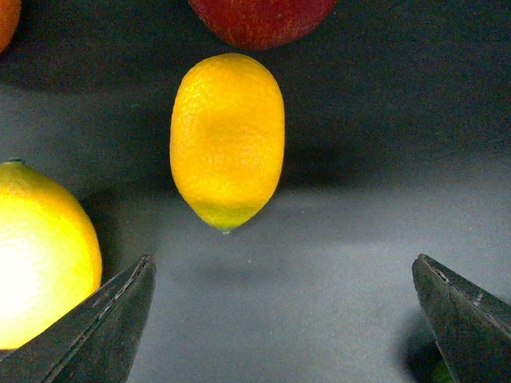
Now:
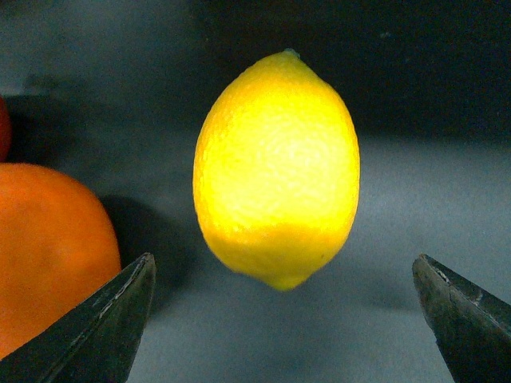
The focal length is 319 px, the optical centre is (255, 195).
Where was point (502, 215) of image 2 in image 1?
[227, 268]
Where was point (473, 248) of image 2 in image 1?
[207, 298]
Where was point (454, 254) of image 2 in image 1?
[194, 305]
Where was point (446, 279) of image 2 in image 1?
on the gripper
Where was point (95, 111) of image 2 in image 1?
out of view
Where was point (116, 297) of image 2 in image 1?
on the gripper
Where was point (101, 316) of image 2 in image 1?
on the gripper
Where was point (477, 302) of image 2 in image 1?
on the gripper
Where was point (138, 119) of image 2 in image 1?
out of view
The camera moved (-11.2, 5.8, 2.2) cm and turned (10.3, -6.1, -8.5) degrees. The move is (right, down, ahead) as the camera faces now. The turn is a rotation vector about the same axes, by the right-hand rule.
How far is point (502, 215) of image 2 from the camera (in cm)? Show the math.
In image 1: (227, 268)
Lens distortion: small
Without the rotation = (227, 268) rotated by (-10.3, 6.1, 8.5) degrees = (245, 328)
Parallax in x = 245 - 502 = -257 px
Pixels from centre = 245 - 255 = -10 px
Depth = (focal length · move right - pixels from centre · move ahead) / parallax = (319 · (-11.2) - (-10) · 2.2) / (-257) = (-3572.8 - (-22)) / (-257) = -3550.8 / (-257) = 13.8 cm
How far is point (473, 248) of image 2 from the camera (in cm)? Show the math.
In image 1: (207, 298)
Lens distortion: small
Without the rotation = (207, 298) rotated by (-10.3, 6.1, 8.5) degrees = (219, 357)
Parallax in x = 219 - 473 = -254 px
Pixels from centre = 219 - 255 = -36 px
Depth = (focal length · move right - pixels from centre · move ahead) / parallax = (319 · (-11.2) - (-36) · 2.2) / (-254) = (-3572.8 - (-79.2)) / (-254) = -3493.6 / (-254) = 13.8 cm
